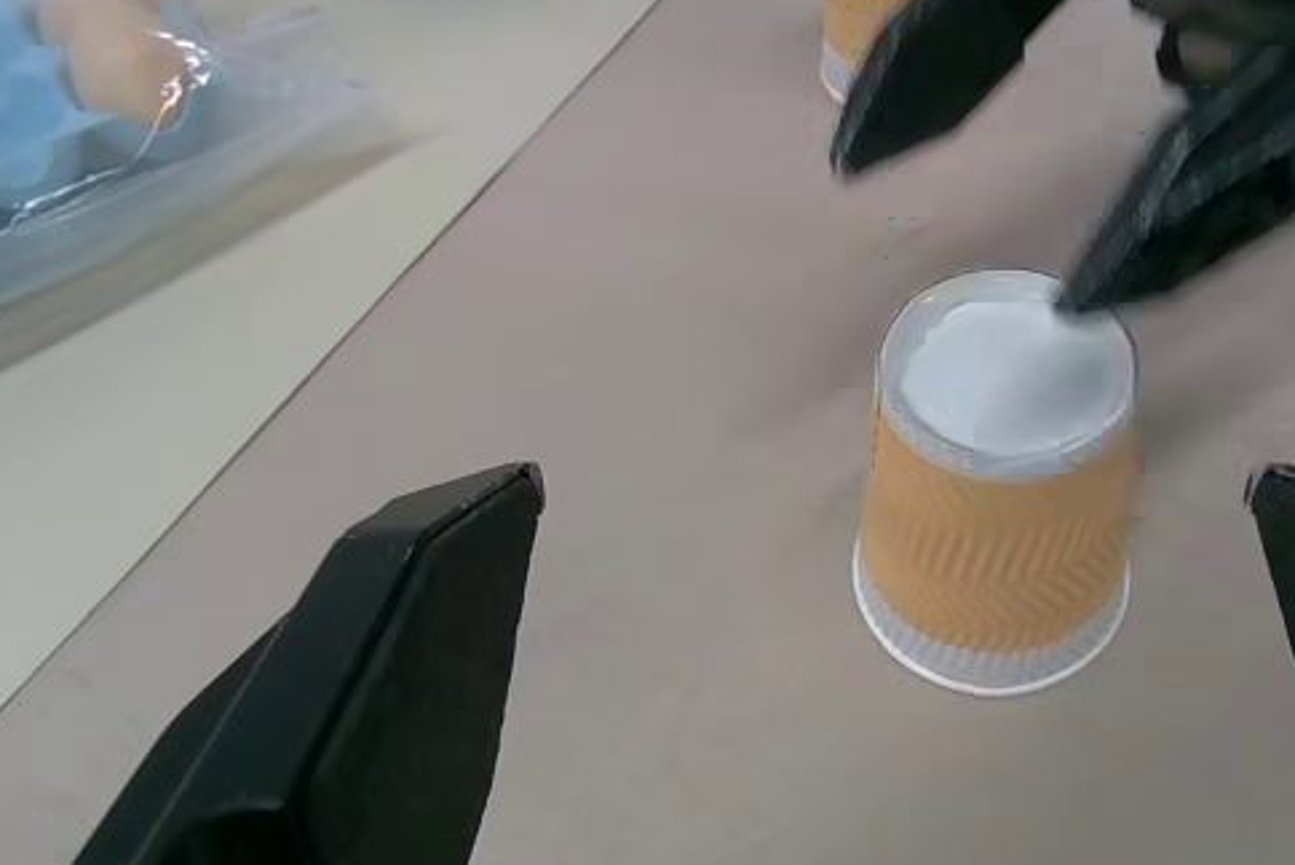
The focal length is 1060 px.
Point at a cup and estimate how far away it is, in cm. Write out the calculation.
Position in the image: (991, 566)
Edge pixels: (871, 470), (1134, 496)
Size in pixels = √((1134 - 871)² + (496 - 470)²) = 264 px
True size ≈ 5.4 cm
Distance = focal length · true size / size in pixels = 1060 · 5.4 / 264 = 21.7 cm
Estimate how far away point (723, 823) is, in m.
0.235
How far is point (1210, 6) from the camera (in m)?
0.201
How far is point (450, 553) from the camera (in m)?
0.078
